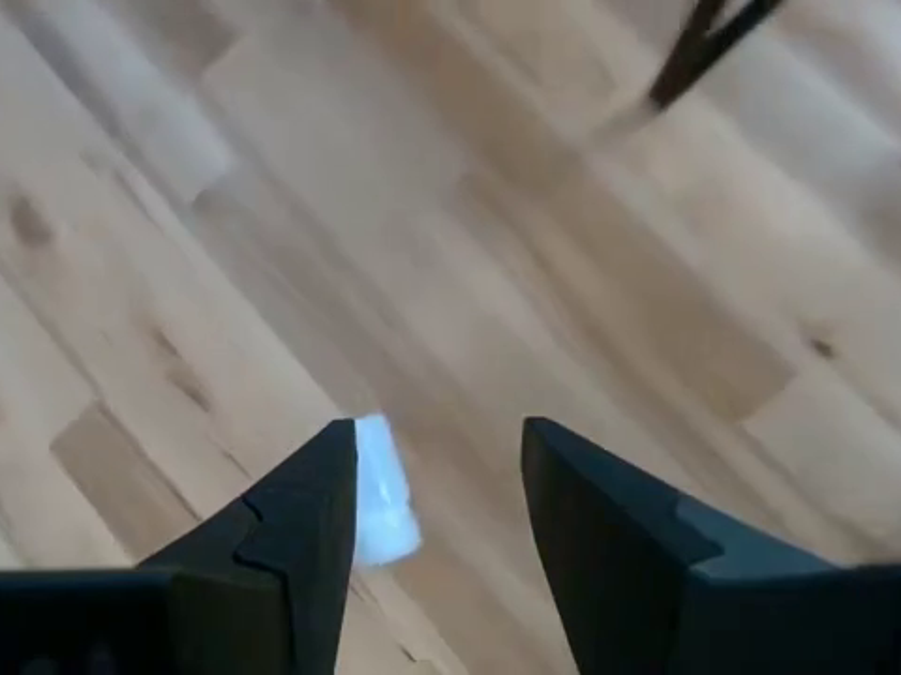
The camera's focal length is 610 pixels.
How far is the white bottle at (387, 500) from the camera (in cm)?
27.7
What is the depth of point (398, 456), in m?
0.290
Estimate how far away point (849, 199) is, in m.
0.268
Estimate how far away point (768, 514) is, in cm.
26.3
